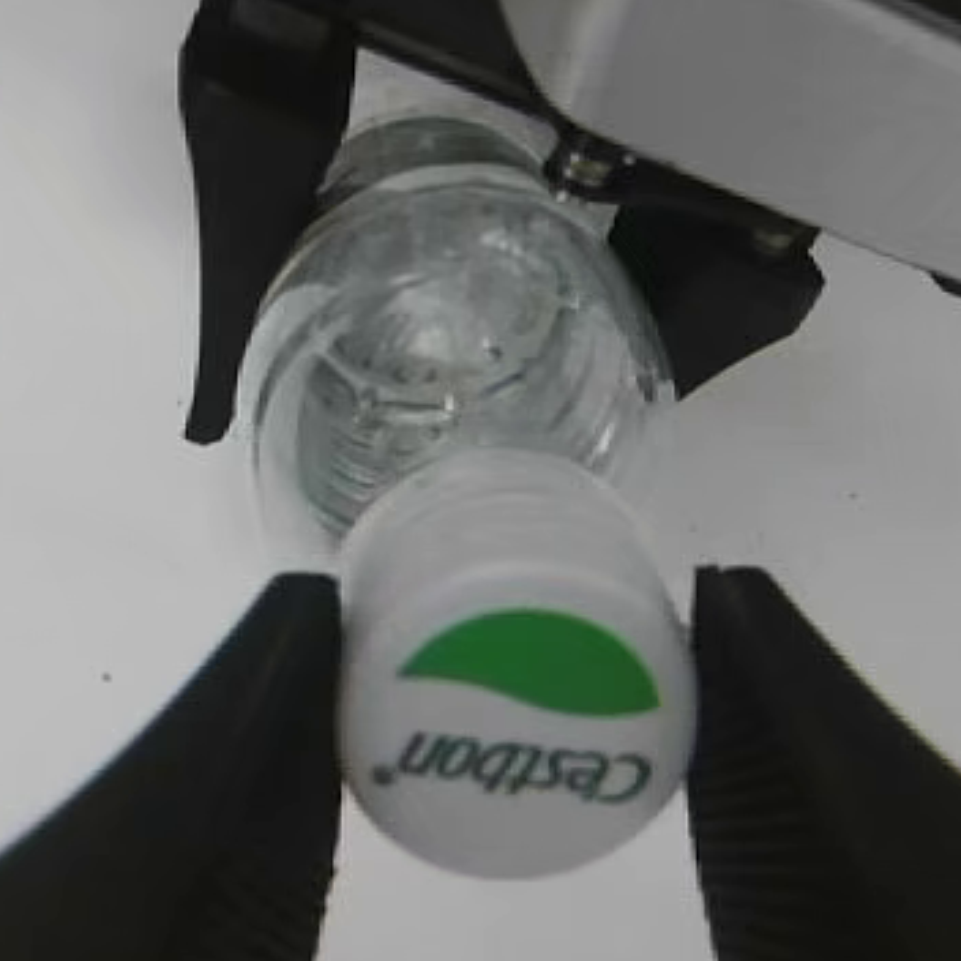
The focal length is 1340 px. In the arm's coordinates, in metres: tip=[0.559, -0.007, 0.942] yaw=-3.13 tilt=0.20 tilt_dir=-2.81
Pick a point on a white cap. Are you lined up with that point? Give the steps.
White cap: at (517, 694)
Where the gripper would land: (521, 675)
Gap right in the image ~ -0.002 m
Gap up in the image ~ 0.006 m
Image right, in the arm's axes = (cos(yaw), sin(yaw)) = (cos(-3.13), sin(-3.13)) = (-1.000, -0.012)
Image up, in the arm's axes = (-sin(yaw), cos(yaw)) = (0.012, -1.000)
Move = gap right * image right + gap up * image up = -0.002 * (-1.000, -0.012) + 0.006 * (0.012, -1.000) = (0.002, -0.006) m
Target = tip + move = (0.559, -0.007) + (0.002, -0.006) = (0.561, -0.013) m
Length of the move = sqrt(0.002**2 + (-0.006)**2) = 0.006 m
Lined up (within 0.02 m)? 0.006 < 0.02, so yes
